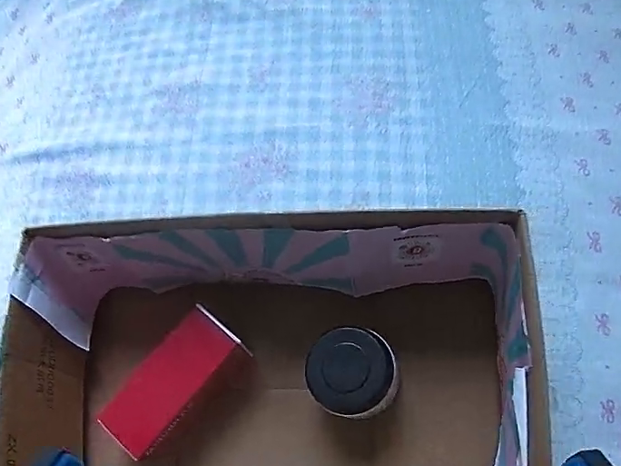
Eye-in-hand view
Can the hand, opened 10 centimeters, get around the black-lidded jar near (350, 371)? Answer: yes
